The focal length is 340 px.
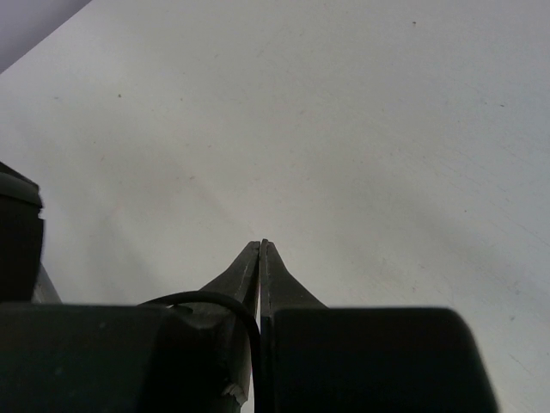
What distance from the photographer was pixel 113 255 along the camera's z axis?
38.6 centimetres

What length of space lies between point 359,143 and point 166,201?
231 mm

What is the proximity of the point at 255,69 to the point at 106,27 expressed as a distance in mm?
310

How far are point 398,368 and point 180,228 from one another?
0.367 m

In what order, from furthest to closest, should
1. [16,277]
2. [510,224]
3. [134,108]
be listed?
[134,108] → [510,224] → [16,277]

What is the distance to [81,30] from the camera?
575 millimetres

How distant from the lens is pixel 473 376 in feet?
0.103

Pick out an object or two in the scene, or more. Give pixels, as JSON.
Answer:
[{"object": "thin cord", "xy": [254, 331]}]

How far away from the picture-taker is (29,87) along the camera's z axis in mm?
548

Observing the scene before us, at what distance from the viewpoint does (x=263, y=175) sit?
379 millimetres

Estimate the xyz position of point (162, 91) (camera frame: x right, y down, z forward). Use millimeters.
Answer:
(-157, -168, 469)

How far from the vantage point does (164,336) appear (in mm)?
33

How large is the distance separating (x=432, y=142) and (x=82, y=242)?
41.5 cm

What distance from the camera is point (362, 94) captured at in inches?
15.32

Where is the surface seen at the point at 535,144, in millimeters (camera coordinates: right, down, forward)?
(251, -65, 320)

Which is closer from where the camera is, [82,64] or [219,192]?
[219,192]

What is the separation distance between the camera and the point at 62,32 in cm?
58.7

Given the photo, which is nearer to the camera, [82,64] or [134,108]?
[134,108]
